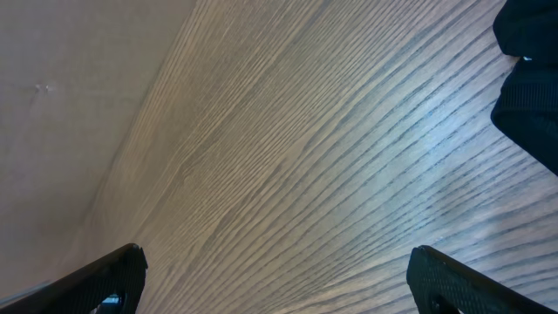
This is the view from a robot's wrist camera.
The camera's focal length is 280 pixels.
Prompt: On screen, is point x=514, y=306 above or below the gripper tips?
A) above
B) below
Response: B)

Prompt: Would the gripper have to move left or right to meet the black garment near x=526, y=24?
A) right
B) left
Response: A)

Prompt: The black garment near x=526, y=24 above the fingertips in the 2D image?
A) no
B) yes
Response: B)

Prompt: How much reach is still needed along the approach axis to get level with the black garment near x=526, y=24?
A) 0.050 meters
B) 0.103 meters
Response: B)

